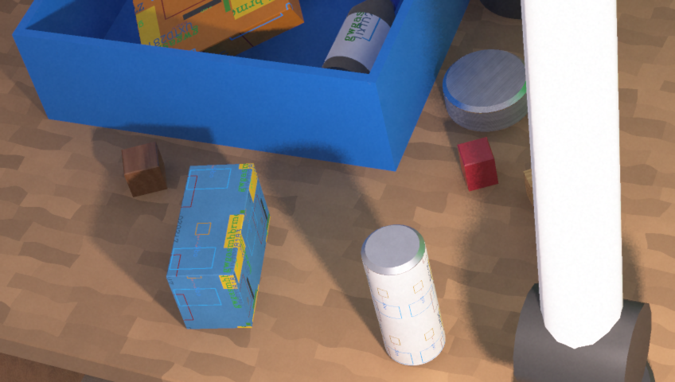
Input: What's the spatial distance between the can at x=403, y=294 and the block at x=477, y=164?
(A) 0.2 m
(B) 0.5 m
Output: (A) 0.2 m
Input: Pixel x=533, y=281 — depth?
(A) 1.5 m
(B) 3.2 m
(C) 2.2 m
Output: (A) 1.5 m
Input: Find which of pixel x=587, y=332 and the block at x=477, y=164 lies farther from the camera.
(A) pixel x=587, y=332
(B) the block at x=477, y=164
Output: (B) the block at x=477, y=164
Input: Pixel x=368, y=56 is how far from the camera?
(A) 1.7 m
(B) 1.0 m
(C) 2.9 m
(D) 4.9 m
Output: (A) 1.7 m
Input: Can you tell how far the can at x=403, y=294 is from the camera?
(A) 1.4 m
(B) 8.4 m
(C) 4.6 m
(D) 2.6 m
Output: (A) 1.4 m
